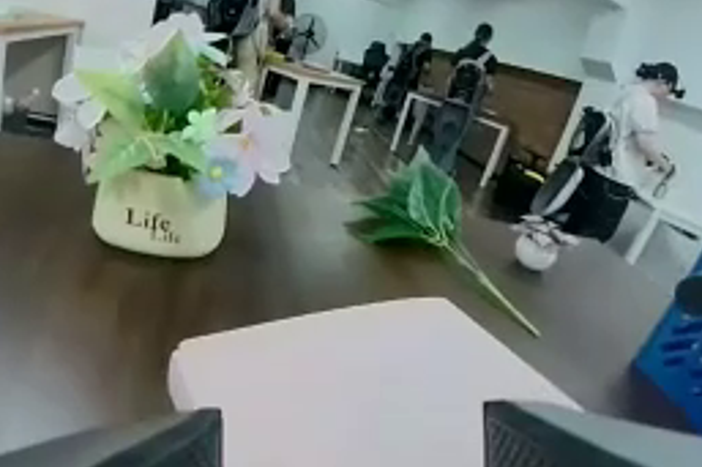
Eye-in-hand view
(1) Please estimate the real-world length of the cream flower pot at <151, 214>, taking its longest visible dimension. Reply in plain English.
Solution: Maybe 4.7 inches.
